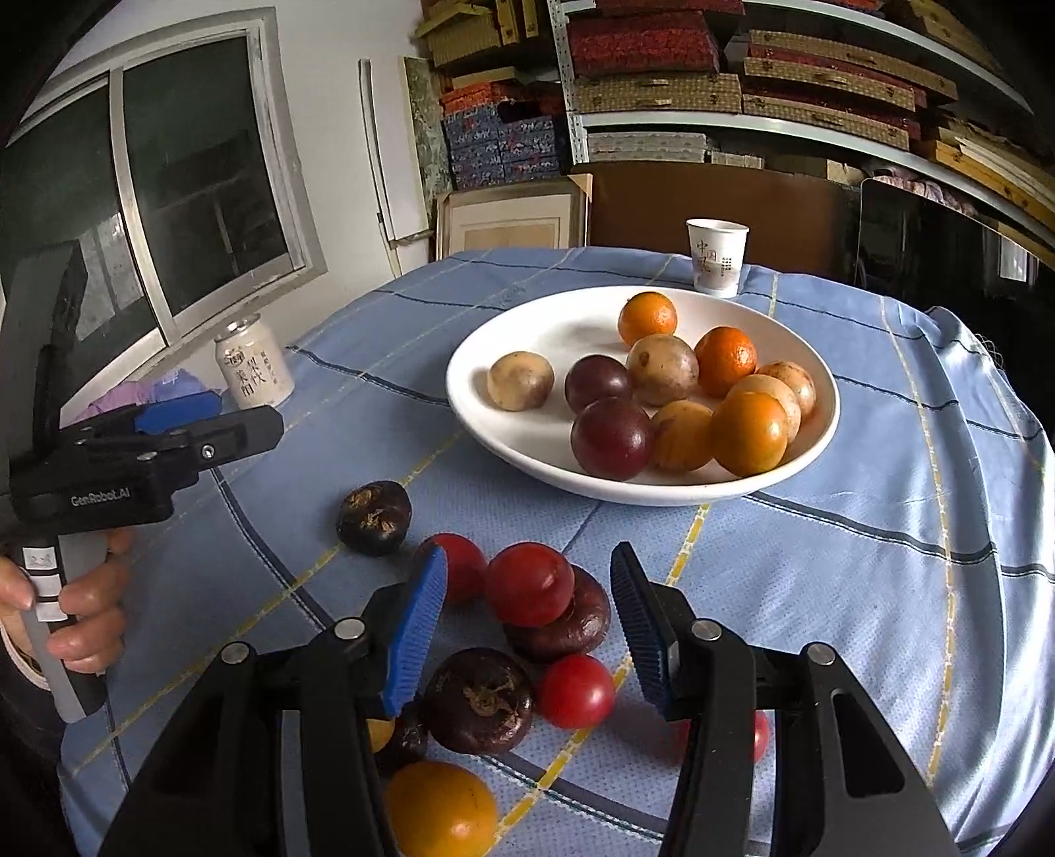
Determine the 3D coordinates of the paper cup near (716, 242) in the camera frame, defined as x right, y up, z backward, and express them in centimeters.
(20.1, 22.5, -36.6)
